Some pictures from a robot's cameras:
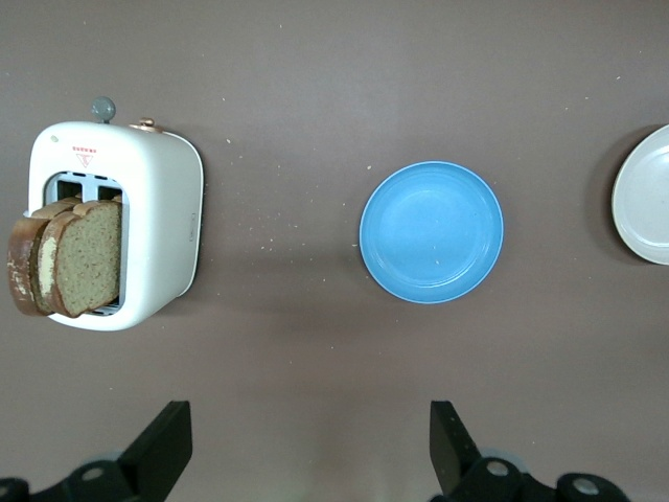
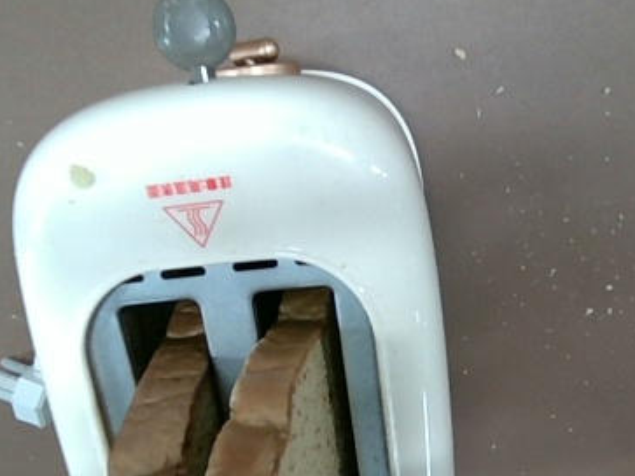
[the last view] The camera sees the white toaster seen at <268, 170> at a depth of 19.7 cm.
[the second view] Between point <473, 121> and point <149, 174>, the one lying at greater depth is point <473, 121>.
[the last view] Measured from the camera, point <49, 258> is 20.6 cm away.
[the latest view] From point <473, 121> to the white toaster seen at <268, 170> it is 18.1 cm.
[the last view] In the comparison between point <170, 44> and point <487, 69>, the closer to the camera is point <170, 44>.
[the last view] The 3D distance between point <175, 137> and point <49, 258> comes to 5.2 cm.
